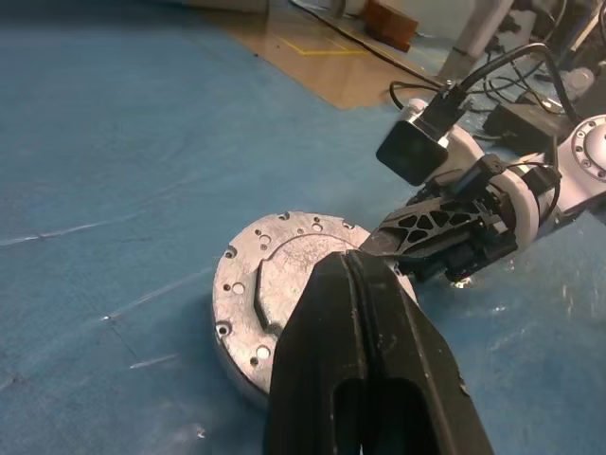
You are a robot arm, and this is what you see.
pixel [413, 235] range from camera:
194 millimetres
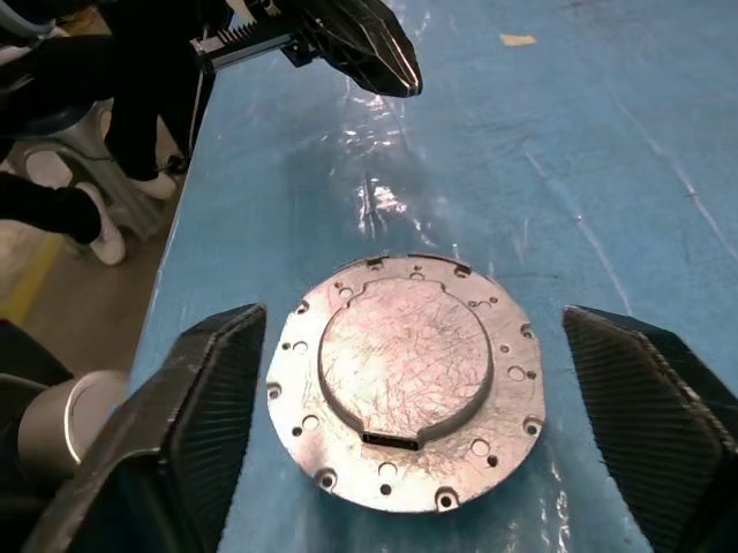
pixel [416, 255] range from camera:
184 millimetres
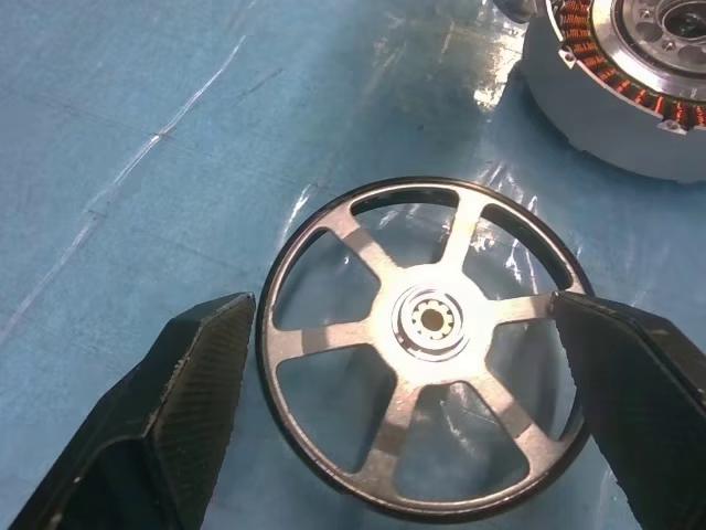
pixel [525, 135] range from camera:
150 millimetres
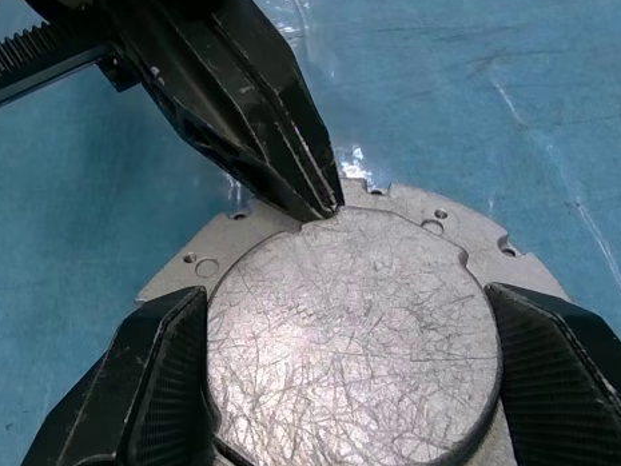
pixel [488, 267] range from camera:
108 millimetres
